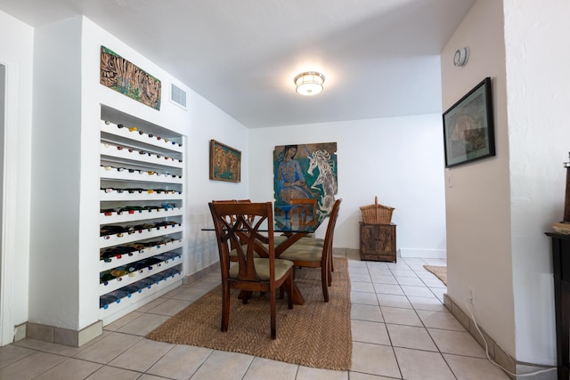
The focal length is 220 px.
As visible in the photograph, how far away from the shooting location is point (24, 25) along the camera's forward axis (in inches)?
66.4

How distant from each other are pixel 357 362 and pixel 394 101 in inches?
126

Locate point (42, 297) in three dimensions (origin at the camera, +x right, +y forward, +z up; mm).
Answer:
(-1817, 1679, -807)

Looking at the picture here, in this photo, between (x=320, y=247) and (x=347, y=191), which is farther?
(x=347, y=191)

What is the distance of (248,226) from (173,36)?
1.71 m

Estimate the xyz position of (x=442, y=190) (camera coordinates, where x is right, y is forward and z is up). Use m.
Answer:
(2.62, 3.73, 0.00)

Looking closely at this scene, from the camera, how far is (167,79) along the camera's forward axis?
2447 millimetres

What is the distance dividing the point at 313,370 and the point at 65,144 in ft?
7.51

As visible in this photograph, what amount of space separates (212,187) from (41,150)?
171 cm

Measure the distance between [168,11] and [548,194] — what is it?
2.65 meters

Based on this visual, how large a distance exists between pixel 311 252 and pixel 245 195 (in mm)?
2461

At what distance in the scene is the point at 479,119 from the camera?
1497mm

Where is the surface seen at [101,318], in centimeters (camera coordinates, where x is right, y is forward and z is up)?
(-145, 178, -102)

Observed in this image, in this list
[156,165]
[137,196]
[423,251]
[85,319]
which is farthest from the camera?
[423,251]

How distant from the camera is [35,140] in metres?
1.71

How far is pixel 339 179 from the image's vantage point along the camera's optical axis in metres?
4.08

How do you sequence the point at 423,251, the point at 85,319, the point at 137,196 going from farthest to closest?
the point at 423,251 → the point at 137,196 → the point at 85,319

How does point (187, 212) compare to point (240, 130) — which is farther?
point (240, 130)

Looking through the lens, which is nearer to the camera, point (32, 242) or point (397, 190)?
point (32, 242)

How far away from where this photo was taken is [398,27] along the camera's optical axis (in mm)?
1791

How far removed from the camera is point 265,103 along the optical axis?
3271 millimetres

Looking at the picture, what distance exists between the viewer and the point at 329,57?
217cm

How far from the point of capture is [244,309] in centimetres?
205
